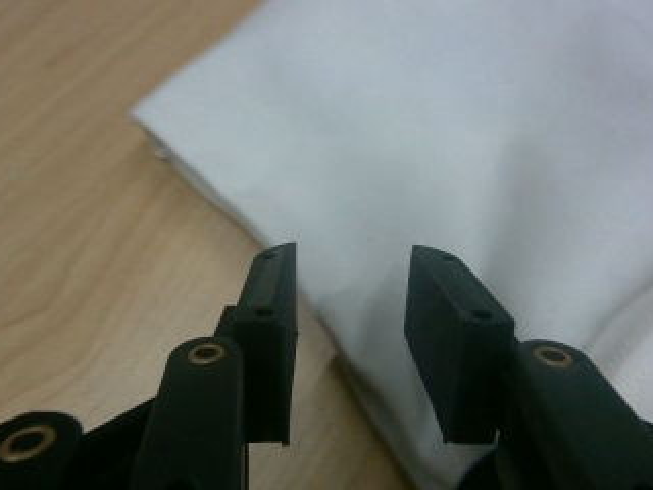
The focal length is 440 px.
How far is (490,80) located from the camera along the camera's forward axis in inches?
5.91

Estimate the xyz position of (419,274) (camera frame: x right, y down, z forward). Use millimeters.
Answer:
(19, 6, 91)

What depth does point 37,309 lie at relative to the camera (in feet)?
0.478

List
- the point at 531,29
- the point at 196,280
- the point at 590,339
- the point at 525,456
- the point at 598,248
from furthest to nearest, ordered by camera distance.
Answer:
the point at 531,29 → the point at 196,280 → the point at 598,248 → the point at 590,339 → the point at 525,456

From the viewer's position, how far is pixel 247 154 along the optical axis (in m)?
0.151

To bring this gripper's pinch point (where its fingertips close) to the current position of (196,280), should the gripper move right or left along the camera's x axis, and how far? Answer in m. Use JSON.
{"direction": "left", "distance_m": 0.047}

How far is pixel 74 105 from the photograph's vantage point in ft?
0.624

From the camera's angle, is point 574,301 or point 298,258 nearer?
point 574,301

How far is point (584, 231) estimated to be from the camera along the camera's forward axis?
126mm

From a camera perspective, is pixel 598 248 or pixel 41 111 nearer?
pixel 598 248

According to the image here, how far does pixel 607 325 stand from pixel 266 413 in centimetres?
7.5

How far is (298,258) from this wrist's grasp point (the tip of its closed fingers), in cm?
1.6

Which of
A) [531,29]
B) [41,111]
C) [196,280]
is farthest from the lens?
[41,111]

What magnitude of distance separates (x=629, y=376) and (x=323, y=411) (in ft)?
0.230

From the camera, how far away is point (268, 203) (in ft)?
0.449

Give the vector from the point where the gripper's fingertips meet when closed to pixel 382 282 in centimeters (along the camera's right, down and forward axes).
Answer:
(0.9, 0.2, -0.3)

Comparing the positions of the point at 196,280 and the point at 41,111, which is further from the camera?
the point at 41,111

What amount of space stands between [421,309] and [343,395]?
4.2 centimetres

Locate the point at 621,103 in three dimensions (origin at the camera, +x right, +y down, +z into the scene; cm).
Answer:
(9.3, -4.5, 14.3)

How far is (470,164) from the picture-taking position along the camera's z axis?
0.129 meters

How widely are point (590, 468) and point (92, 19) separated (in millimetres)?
262

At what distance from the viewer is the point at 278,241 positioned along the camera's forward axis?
0.127 metres

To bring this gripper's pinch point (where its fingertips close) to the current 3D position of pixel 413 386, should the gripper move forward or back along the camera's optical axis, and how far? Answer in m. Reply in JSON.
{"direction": "back", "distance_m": 0.020}

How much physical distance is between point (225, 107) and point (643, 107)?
0.139 m

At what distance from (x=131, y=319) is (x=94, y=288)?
0.065 ft

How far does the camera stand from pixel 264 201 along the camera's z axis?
137mm

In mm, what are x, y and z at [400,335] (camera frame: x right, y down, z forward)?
(17, 20, 100)
